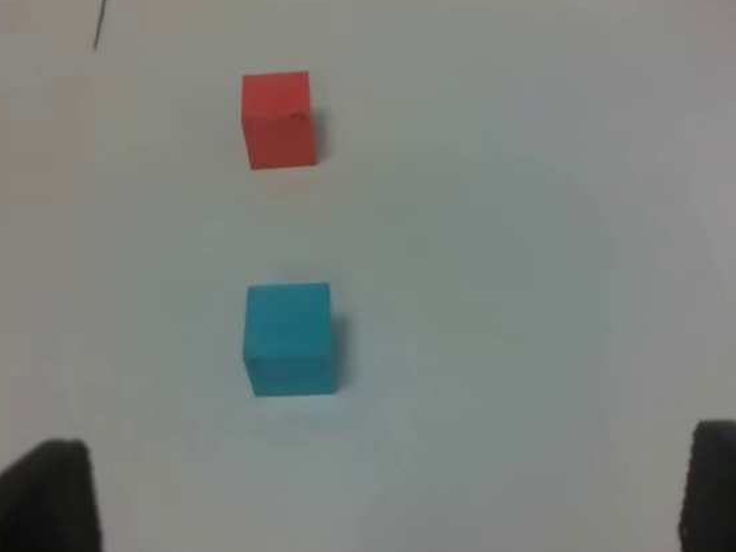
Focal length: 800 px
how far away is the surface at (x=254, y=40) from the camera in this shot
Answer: 56.2 cm
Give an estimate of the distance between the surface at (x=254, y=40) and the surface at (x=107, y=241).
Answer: 19.2 cm
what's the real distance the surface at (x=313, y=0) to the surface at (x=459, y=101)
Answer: 15.2 cm
